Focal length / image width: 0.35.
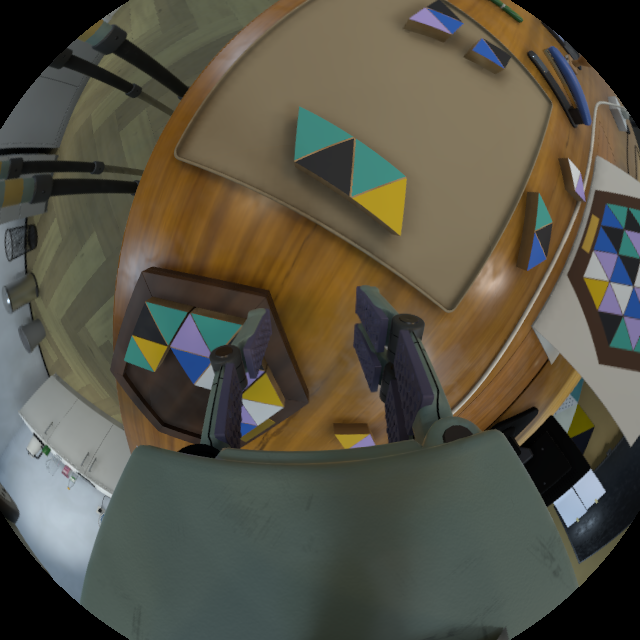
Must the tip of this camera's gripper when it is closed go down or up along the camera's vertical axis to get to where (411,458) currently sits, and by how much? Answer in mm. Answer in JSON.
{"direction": "down", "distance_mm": 18}

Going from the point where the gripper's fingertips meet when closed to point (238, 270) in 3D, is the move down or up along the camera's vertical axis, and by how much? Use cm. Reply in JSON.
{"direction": "up", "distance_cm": 5.1}

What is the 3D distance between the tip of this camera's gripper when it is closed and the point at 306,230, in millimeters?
95

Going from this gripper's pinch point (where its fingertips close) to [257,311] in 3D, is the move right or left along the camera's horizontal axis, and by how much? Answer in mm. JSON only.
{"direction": "left", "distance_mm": 34}

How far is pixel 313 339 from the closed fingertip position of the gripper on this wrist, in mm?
94

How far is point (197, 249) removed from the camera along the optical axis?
6.97 inches

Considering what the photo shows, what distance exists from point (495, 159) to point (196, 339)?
1.151 ft

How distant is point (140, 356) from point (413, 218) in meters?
0.306

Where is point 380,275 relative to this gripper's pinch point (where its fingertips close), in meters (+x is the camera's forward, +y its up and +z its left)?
(0.068, 0.048, -0.059)

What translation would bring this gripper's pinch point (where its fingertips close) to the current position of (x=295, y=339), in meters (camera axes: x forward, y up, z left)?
(0.092, -0.012, 0.021)

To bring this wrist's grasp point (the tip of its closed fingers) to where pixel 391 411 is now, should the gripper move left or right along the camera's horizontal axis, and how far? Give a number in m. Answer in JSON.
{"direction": "right", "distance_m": 0.034}

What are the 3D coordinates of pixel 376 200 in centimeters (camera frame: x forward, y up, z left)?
(14.7, 8.9, -4.2)

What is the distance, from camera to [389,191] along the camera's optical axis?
144 mm

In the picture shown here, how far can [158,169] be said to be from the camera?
0.138m

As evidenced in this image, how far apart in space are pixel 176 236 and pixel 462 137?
0.290 metres

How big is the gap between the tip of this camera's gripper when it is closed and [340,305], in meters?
0.085

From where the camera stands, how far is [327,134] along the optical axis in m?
0.123

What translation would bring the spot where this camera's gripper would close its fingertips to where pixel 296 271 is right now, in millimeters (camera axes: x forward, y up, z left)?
(63, 50, 17)

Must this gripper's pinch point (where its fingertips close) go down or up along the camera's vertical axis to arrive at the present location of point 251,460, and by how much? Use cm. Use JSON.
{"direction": "down", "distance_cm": 2.1}

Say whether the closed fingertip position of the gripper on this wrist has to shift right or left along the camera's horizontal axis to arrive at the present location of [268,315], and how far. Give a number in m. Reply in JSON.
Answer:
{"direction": "left", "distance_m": 0.029}
